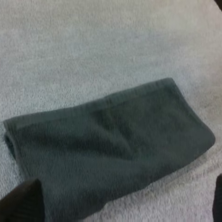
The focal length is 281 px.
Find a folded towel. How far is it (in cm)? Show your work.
Pixel: (112, 148)
Edges: (91, 101), (136, 190)
Span in pixels = sqrt((136 - 91)^2 + (190 - 101)^2) = 100 px
Actual span: about 13.1 cm
Depth = focal length * actual span / span in pixels = 281 * 13.1 / 100 = 36.8 cm
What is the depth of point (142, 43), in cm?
47.2
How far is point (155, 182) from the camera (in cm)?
37.3
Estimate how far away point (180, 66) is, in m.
0.488
